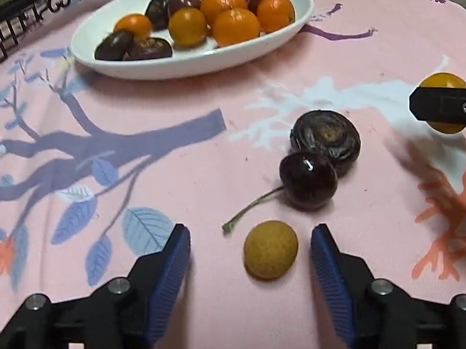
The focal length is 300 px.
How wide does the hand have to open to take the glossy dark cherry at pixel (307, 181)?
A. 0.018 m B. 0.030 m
B.
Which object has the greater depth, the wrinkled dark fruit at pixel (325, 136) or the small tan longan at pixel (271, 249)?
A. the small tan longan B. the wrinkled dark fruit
B.
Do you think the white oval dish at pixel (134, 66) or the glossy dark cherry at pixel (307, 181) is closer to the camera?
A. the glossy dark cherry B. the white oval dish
A.
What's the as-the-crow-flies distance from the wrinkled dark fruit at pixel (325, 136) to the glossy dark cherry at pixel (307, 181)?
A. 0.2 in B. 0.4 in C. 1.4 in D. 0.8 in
C.
